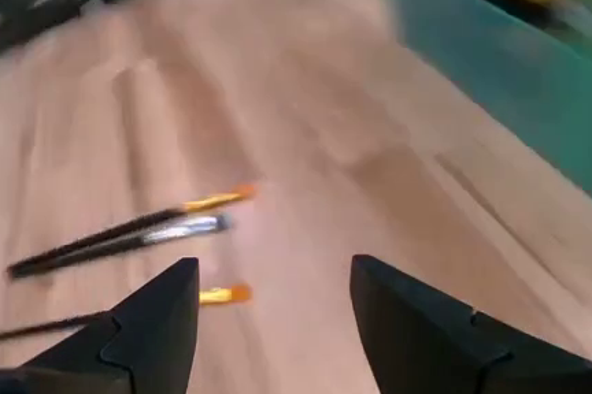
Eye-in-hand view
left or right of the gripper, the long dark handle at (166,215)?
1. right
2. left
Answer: 2. left
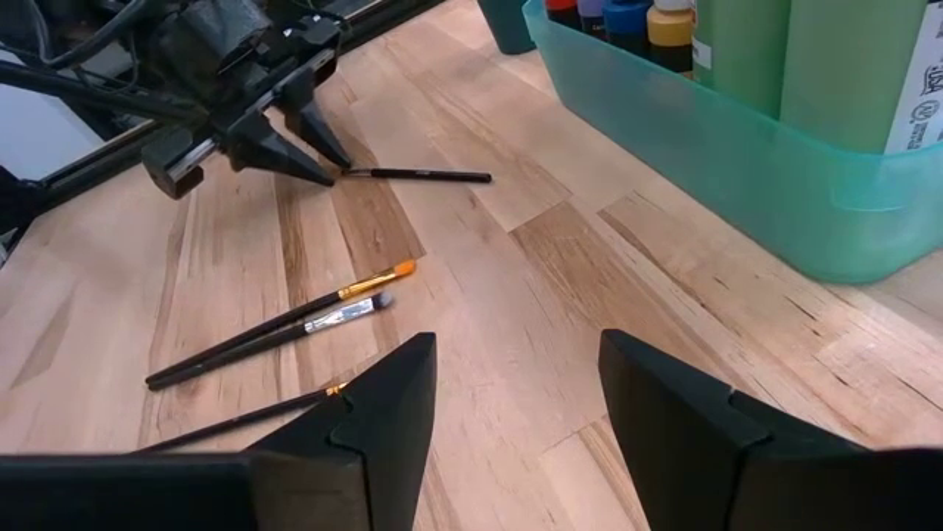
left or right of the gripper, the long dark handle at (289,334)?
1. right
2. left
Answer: 2. left
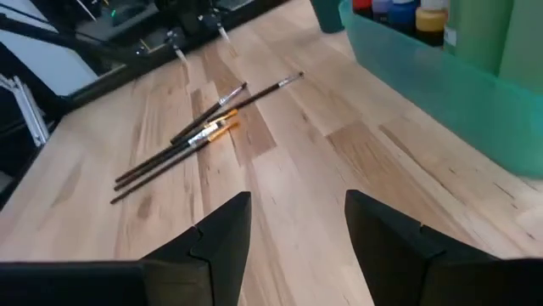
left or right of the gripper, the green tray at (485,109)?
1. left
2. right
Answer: 2. right
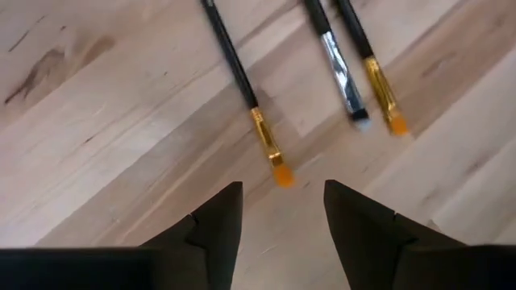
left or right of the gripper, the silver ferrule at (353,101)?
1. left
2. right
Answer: 2. right
